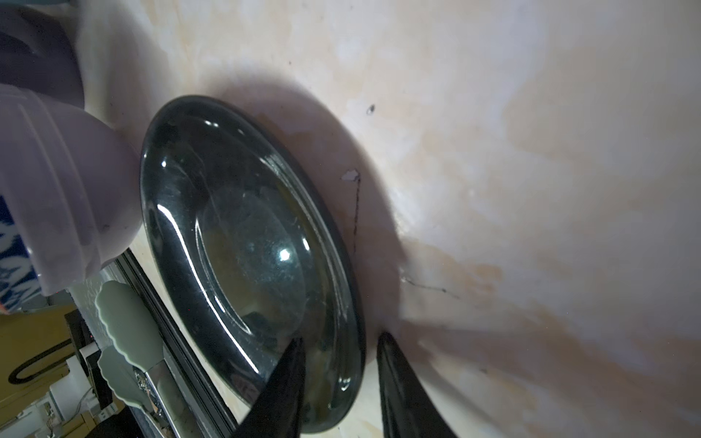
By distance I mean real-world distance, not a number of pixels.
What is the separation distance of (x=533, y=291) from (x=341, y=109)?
0.238 feet

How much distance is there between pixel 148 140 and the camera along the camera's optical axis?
0.120 metres

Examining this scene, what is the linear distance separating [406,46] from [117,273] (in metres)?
0.372

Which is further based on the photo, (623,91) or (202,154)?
(202,154)

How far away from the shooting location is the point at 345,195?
3.46 inches

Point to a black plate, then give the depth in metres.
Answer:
[243, 246], 0.117 metres

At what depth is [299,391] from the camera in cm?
8.2

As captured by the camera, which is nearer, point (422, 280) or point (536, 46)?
point (536, 46)

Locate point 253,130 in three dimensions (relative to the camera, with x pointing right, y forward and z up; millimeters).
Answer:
(-31, 86, 26)

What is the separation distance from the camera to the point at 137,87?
14.9 centimetres

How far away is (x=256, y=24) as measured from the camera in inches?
3.47

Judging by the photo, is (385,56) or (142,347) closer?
(385,56)

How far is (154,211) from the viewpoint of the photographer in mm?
140

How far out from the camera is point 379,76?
70 mm

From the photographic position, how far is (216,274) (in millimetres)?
136

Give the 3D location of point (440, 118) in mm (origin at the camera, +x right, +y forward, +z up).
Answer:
(26, 64, 22)

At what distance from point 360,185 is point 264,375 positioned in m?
0.112

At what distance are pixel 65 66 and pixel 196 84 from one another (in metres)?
0.165
